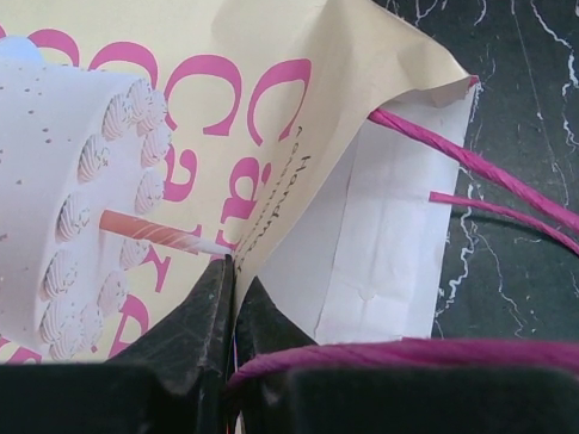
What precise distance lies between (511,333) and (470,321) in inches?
0.79

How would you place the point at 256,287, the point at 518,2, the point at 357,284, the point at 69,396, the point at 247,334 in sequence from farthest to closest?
the point at 518,2
the point at 357,284
the point at 256,287
the point at 247,334
the point at 69,396

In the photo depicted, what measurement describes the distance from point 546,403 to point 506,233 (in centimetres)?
26.6

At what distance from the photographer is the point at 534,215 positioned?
0.283m

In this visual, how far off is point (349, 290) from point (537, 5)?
7.50 inches

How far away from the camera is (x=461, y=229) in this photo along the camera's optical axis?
0.285m

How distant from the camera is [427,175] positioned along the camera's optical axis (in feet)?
0.937

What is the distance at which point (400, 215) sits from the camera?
281mm

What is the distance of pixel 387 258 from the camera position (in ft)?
0.910

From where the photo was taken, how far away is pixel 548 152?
287 mm

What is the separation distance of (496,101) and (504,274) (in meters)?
0.094

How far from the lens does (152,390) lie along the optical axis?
0.127ft

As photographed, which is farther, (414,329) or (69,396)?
(414,329)

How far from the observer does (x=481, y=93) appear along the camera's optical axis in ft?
0.964

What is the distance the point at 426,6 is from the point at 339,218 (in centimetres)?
13.5

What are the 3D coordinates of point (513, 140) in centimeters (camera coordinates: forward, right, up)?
(28.9, 12.0, 4.2)

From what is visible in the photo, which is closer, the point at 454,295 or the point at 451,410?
the point at 451,410

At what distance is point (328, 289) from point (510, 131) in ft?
0.428

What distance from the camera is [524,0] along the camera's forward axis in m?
0.298

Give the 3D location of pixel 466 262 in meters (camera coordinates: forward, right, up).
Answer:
(0.283, 0.093, -0.024)

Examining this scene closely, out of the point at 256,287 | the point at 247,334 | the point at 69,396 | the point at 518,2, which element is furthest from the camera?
the point at 518,2

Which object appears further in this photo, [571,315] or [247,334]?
[571,315]

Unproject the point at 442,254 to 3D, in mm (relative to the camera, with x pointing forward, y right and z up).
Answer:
(284, 80, -20)
